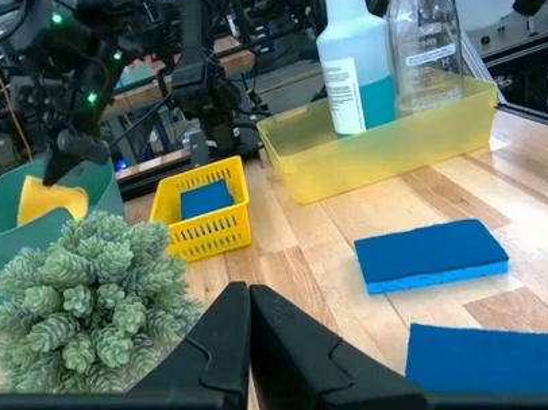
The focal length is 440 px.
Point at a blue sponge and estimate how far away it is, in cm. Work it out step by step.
Location: (448, 251)
Edge pixels: (362, 269), (498, 243)
Span in pixels = √((498 − 362)² + (269 − 243)²) = 138 px
Actual span ≈ 10.4 cm
Depth = focal length × actual span ÷ span in pixels = 440 × 10.4 ÷ 138 = 33.2 cm
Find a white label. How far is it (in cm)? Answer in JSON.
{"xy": [338, 69], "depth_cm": 54.7}
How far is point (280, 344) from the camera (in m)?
0.07
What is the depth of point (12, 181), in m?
0.66
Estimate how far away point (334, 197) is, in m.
0.52
